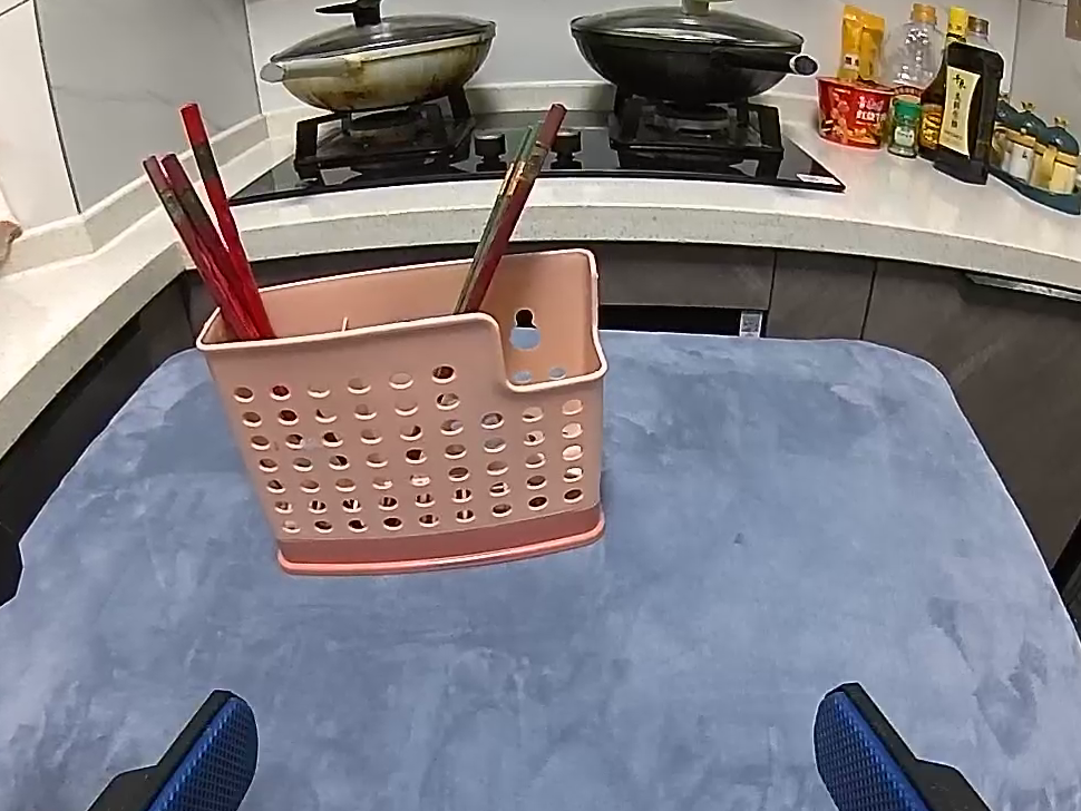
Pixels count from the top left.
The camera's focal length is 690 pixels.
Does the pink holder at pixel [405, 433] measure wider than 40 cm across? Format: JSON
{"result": false}
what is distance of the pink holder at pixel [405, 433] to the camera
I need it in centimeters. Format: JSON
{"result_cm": 32}
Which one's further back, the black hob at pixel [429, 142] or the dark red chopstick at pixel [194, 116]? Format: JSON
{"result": "black hob"}
